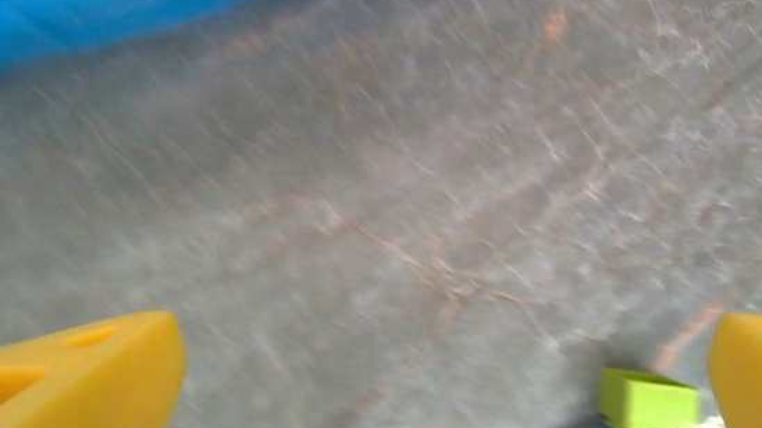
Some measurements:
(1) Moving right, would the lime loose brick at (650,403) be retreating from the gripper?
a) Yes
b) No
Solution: a) Yes
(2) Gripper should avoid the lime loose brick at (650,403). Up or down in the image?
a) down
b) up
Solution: b) up
